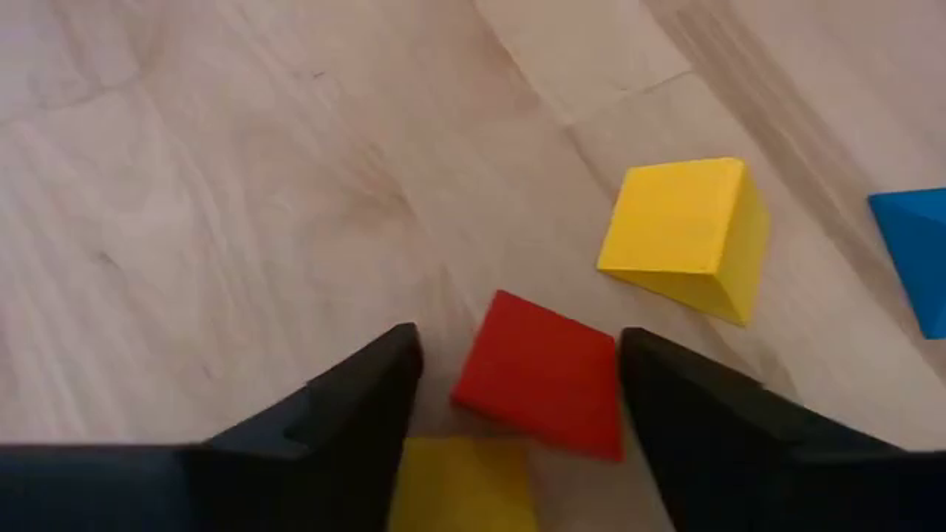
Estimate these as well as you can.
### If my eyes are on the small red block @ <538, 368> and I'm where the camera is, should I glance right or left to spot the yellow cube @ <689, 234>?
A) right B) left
A

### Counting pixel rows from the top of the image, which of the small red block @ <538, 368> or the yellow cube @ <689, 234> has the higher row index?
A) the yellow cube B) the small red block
B

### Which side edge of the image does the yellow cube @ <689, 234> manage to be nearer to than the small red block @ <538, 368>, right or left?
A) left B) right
B

